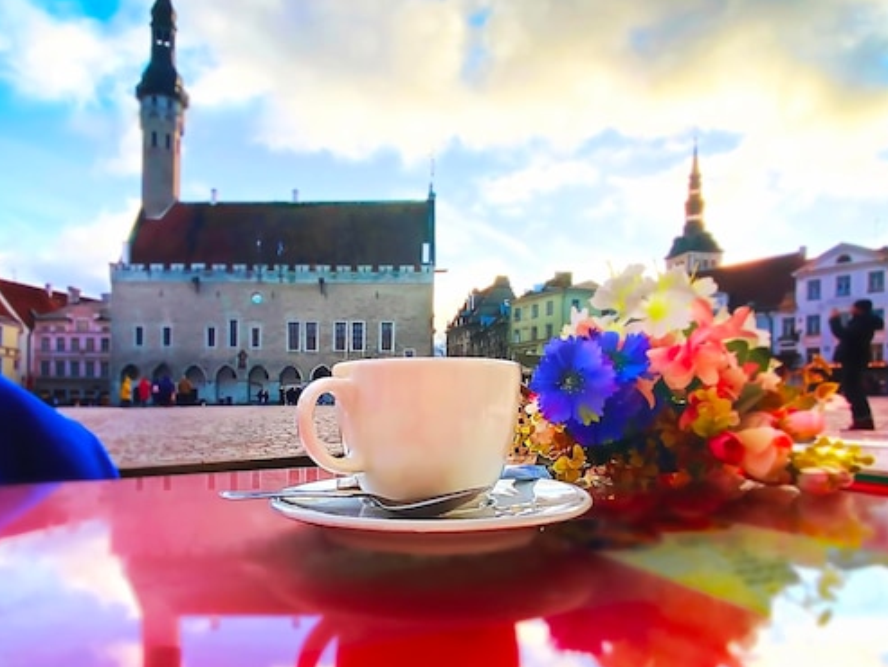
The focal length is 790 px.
> What is the maximum extent of the white coffee cup at pixel (x=416, y=422)?
11.0 centimeters
> Now determine: the flower bouquet at pixel (x=676, y=402) or the white coffee cup at pixel (x=416, y=422), which is farther from the camera?
The flower bouquet
